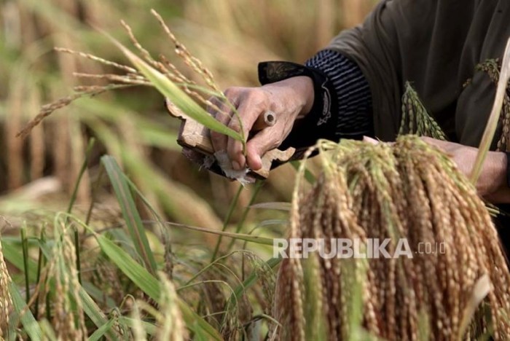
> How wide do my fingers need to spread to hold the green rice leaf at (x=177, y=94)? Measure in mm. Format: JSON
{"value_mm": 13}
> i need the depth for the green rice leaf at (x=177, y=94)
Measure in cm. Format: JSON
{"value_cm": 138.2}
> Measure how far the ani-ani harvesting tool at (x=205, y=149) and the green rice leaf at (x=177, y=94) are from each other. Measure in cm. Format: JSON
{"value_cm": 19.7}
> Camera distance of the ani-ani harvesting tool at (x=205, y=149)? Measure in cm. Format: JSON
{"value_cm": 157.2}
